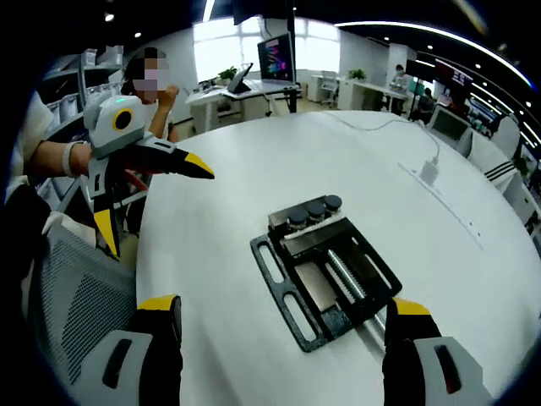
The depth of point column 215, row 250 is 22 cm.
The camera sees point column 375, row 279 at a depth of 16 cm.
In camera coordinates, point column 144, row 228 has a depth of 25 cm.
The range from the camera to point column 339, row 180 is 31 cm.
The distance of point column 215, row 250 from point column 193, row 328 is about 10 cm.
Seen from the camera, point column 188, row 88 lies at a depth of 287 cm.
Checking point column 243, row 204 against point column 193, row 328, the farther from the camera turns out to be point column 243, row 204.
Going straight from point column 375, row 279 to point column 339, row 180 covers 20 cm.
